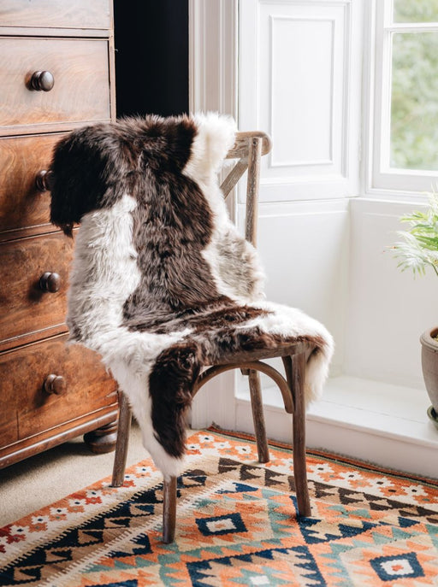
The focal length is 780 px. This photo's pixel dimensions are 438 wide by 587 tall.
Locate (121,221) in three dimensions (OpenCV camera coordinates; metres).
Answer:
(-0.26, -0.19, 2.06)

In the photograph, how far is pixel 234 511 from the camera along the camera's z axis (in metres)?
2.14

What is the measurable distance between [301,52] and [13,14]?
1.10 meters

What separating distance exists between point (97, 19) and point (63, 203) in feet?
1.91

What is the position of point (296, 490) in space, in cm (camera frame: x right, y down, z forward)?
(21, 53, 211)

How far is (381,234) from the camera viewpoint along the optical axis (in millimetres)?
2895

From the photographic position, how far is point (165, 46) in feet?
8.93

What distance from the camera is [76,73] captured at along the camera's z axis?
220 centimetres

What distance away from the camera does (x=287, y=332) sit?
6.43ft

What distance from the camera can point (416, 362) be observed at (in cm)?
289

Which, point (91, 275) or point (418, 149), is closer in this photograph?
point (91, 275)

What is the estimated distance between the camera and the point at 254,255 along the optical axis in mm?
2273

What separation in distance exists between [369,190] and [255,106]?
59 cm

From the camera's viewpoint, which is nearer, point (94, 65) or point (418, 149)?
point (94, 65)

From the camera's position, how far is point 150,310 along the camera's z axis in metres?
2.05

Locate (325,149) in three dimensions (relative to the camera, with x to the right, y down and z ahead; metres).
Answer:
(0.39, -0.53, 2.86)

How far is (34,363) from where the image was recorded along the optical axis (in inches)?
88.0

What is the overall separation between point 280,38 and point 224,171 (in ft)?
1.65

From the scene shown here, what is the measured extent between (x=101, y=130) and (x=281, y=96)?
2.90ft

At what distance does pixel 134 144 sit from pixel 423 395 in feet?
4.68

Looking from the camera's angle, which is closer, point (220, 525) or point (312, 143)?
point (220, 525)
